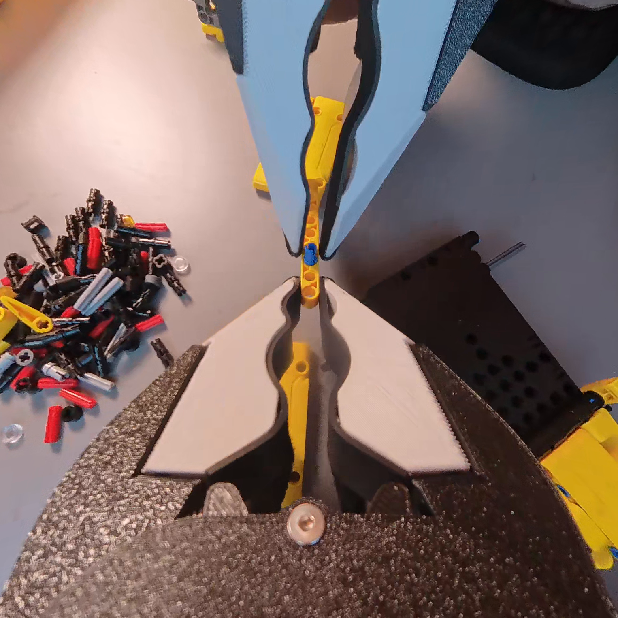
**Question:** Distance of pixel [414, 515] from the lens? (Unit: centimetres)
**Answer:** 5.9

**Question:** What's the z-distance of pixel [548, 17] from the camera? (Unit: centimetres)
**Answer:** 21.4

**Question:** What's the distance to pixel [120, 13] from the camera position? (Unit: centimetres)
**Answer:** 22.8

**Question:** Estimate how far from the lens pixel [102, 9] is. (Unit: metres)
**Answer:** 0.229

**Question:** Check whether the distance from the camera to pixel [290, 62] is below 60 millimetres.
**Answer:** No

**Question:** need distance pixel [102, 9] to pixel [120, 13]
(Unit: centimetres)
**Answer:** 1.3

